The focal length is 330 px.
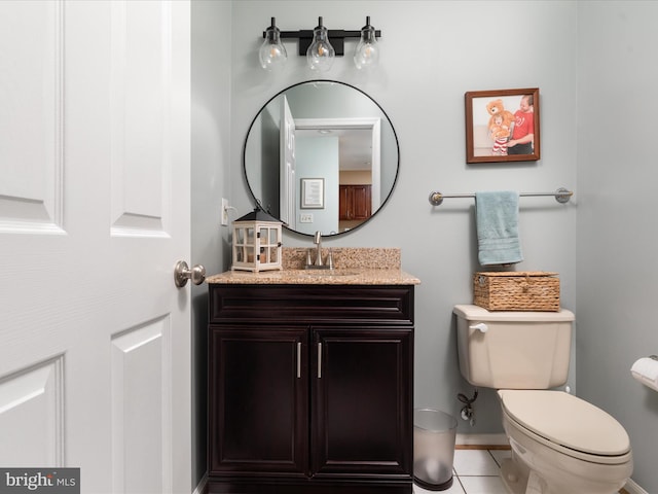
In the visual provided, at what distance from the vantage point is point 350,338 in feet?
4.16

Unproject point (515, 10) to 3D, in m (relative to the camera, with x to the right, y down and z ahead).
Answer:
(0.96, -1.21, 1.69)

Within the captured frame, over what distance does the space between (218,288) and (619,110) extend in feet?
6.04

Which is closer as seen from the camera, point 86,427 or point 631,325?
point 86,427

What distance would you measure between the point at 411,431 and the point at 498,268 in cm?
93

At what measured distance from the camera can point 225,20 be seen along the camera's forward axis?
1.64 m

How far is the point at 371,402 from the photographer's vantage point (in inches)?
49.6

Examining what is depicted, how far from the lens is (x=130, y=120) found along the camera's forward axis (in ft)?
1.96

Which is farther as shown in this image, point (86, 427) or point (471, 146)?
point (471, 146)

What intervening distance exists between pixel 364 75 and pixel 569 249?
4.56ft

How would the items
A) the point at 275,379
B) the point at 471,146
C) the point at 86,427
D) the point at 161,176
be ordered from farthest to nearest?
the point at 471,146 → the point at 275,379 → the point at 161,176 → the point at 86,427

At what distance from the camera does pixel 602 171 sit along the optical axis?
59.6 inches

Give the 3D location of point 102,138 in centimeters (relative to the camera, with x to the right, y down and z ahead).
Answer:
(-36, -17, 53)

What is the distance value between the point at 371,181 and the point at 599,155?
3.46ft

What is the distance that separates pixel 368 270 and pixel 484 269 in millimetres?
600

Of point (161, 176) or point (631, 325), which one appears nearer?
point (161, 176)

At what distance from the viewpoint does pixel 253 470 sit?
1.27 m

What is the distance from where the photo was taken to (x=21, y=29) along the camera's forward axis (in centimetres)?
40

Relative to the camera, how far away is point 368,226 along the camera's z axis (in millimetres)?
1741

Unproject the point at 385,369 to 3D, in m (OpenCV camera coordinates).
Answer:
(0.21, 0.47, 1.26)

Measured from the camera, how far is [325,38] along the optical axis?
1.61 meters

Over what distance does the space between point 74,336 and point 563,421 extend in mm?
1439

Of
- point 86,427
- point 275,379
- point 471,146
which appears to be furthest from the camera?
point 471,146
